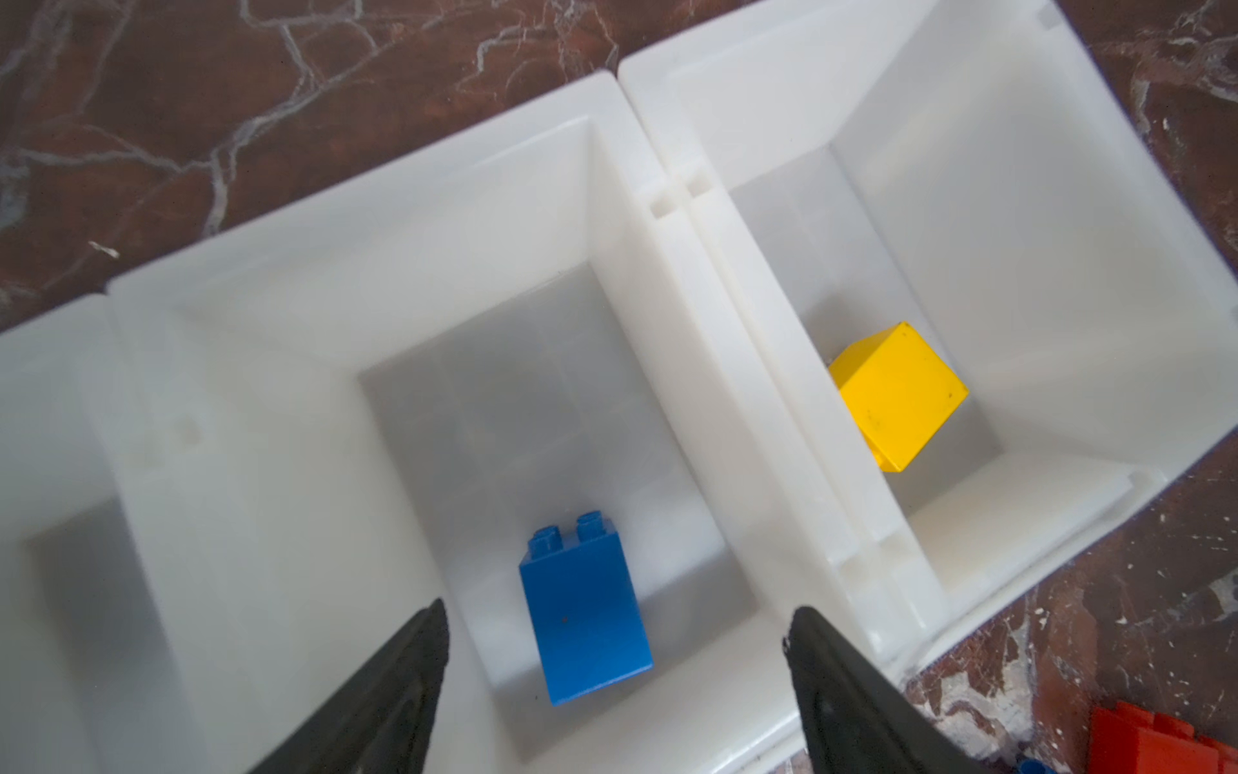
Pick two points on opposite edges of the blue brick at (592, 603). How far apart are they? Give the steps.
Physical size ≈ 3.1 cm
Edges: (531, 621), (634, 592)
Size in the image = √((634 − 531)² + (621 − 592)²) = 107 px
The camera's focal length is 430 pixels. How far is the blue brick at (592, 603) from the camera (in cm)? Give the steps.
Distance = focal length × physical size ÷ size in the image = 430 × 3.1 ÷ 107 = 12.5 cm
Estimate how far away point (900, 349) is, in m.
0.148
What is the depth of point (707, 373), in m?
0.106
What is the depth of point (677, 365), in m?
0.127
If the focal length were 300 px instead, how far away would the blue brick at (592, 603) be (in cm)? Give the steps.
Distance = focal length × physical size ÷ size in the image = 300 × 3.1 ÷ 107 = 8.7 cm
